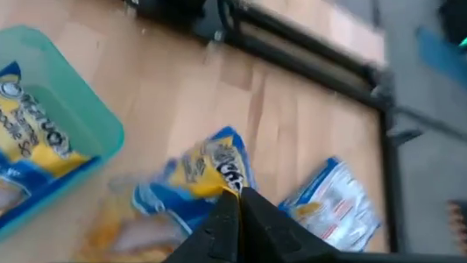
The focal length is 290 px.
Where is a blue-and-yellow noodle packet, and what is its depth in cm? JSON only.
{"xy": [1, 152], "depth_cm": 21.3}
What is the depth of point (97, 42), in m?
0.321
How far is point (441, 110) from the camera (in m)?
2.315
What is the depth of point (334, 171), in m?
0.375
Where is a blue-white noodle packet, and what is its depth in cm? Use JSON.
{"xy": [328, 205], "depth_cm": 34.0}
